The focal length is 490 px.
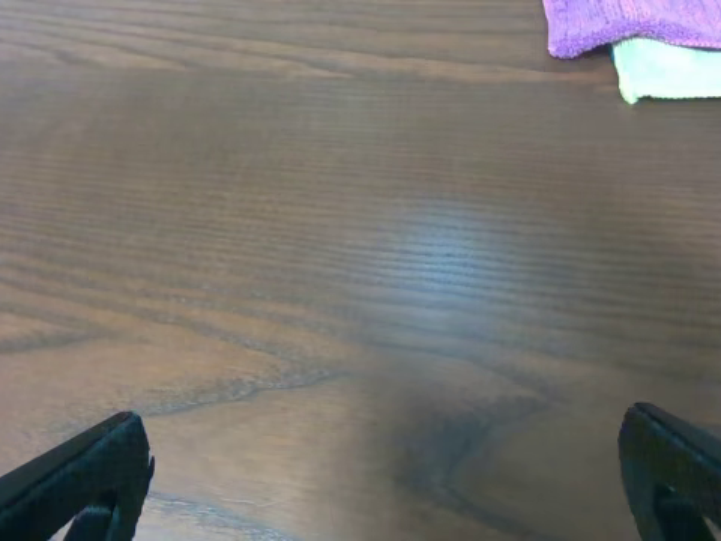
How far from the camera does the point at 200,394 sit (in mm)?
201

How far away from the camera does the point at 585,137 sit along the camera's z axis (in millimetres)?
249

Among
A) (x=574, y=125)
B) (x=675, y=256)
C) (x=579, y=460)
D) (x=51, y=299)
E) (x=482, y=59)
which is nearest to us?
(x=579, y=460)

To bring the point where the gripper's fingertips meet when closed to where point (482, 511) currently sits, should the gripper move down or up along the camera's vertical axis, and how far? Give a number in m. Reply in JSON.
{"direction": "down", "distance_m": 0.050}

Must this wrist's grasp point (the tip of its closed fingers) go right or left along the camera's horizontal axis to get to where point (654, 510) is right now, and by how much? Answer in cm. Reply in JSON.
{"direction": "right", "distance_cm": 4.9}

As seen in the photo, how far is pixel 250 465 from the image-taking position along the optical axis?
185 millimetres

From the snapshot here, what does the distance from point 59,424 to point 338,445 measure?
0.115 metres

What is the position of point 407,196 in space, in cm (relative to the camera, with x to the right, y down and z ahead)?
(2.4, -3.7, 24.2)

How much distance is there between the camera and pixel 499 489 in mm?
172

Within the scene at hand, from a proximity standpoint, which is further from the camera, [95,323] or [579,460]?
[95,323]

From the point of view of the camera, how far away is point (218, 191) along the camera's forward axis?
0.837 ft

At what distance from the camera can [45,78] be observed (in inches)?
12.48

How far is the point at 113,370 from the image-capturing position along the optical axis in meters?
0.210

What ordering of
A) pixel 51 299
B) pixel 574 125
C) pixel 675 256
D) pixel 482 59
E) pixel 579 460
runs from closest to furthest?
pixel 579 460 → pixel 675 256 → pixel 51 299 → pixel 574 125 → pixel 482 59

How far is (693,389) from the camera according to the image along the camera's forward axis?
0.596ft

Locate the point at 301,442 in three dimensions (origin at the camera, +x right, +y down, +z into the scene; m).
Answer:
(-0.023, 0.066, 0.187)

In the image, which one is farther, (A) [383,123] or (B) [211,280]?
(A) [383,123]

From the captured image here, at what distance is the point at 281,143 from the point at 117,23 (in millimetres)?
179

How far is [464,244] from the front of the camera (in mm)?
224

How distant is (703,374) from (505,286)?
3.23 inches

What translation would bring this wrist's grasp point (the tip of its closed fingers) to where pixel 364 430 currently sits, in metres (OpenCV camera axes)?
(-0.001, 0.027, 0.092)

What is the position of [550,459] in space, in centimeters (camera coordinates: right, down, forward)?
(6.9, 6.9, 17.5)

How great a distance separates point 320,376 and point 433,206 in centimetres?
9.8

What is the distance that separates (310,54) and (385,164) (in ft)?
0.342

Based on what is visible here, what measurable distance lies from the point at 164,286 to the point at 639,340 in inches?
8.20

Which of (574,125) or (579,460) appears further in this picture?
(574,125)

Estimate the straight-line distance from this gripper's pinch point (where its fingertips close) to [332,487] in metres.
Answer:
0.095
